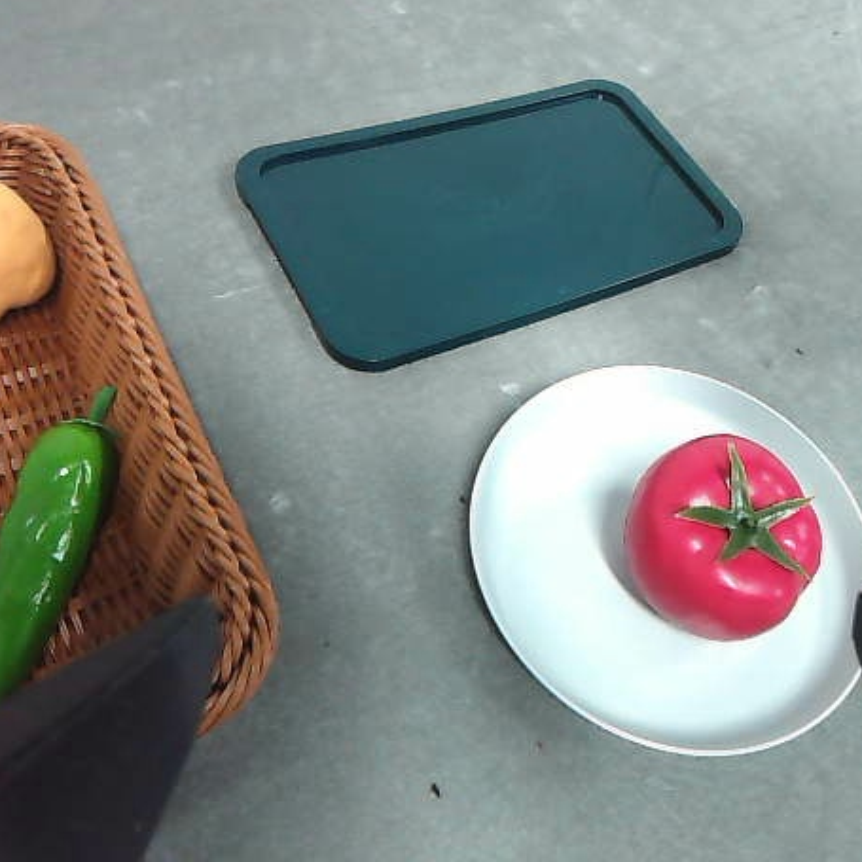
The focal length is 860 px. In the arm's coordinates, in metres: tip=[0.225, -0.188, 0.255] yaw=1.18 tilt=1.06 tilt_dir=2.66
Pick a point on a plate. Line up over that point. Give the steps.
Plate: at (556, 521)
Spot straight below the gripper: below the picture
Gap right in the picture ≈ 0.040 m
Gap up in the picture ≈ 0.155 m
Picture right, in the arm's axes = (cos(yaw), sin(yaw)) = (cos(1.18), sin(1.18)) = (0.381, 0.925)
Picture up, in the arm's axes = (-sin(yaw), cos(yaw)) = (-0.925, 0.381)
Move = gap right × picture right + gap up × picture up = 0.040 × (0.381, 0.925) + 0.155 × (-0.925, 0.381) = (-0.128, 0.096) m
New position = tip + move = (0.225, -0.188) + (-0.128, 0.096) = (0.097, -0.092) m
Distance to move = √((-0.128)² + 0.096²) = 0.160 m
Lined up before the move (within 0.02 m)? 0.160 ≥ 0.02, so no
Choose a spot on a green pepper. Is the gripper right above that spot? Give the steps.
Green pepper: at (25, 559)
Spot straight below the gripper: below the picture
Gap right in the picture ≈ -0.156 m
Gap up in the picture ≈ 0.099 m
Picture right, in the arm's axes = (cos(yaw), sin(yaw)) = (cos(1.18), sin(1.18)) = (0.381, 0.925)
Picture up, in the arm's axes = (-sin(yaw), cos(yaw)) = (-0.925, 0.381)
Move = gap right × picture right + gap up × picture up = -0.156 × (0.381, 0.925) + 0.099 × (-0.925, 0.381) = (-0.151, -0.107) m
New position = tip + move = (0.225, -0.188) + (-0.151, -0.107) = (0.074, -0.295) m
Distance to move = √((-0.151)² + (-0.107)²) = 0.185 m
Lined up (within 0.02 m)? 0.185 ≥ 0.02, so no
